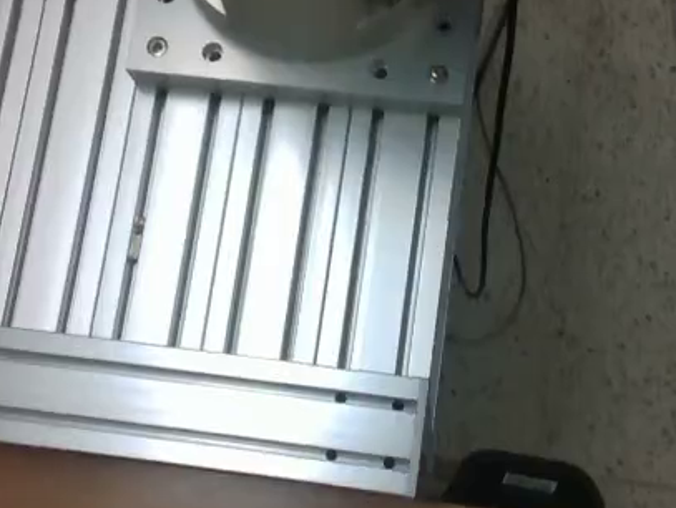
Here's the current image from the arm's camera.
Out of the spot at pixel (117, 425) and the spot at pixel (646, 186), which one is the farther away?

spot at pixel (646, 186)

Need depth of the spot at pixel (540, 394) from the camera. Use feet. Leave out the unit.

4.3

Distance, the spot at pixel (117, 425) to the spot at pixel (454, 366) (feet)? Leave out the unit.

2.7

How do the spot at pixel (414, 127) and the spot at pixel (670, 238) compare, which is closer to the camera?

spot at pixel (414, 127)

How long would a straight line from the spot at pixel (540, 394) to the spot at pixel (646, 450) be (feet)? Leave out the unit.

0.5

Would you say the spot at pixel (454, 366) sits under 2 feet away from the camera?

No.

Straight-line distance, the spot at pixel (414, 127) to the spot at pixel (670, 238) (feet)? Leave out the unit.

2.8

